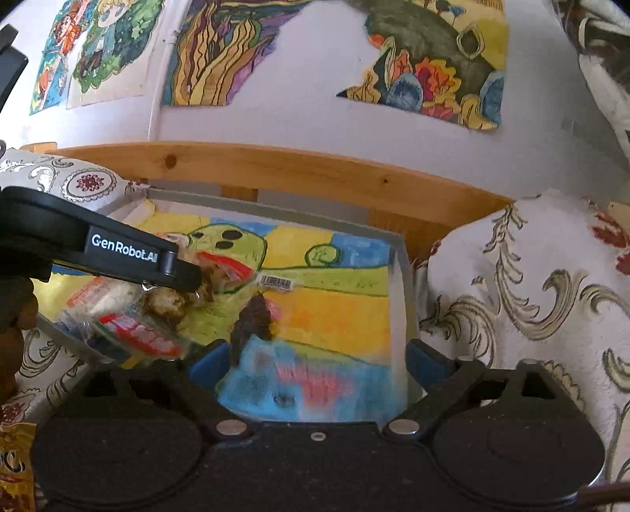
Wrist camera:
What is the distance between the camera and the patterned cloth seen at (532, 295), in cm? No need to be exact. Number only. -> 17
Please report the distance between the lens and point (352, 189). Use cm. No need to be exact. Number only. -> 33
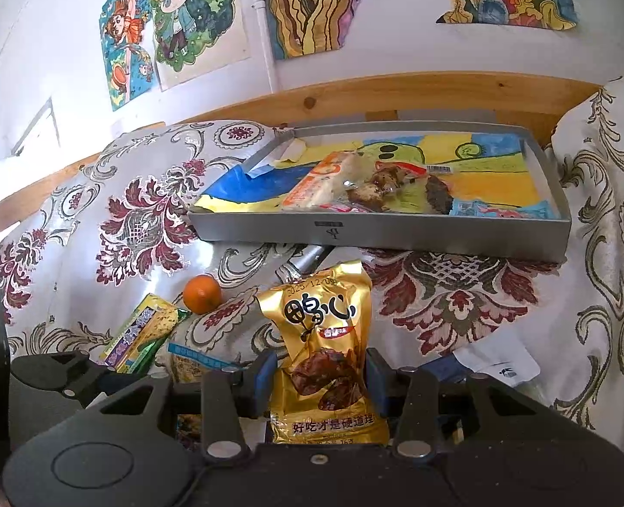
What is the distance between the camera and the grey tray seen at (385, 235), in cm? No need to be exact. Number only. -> 24
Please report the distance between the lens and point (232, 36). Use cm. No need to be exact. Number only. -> 52
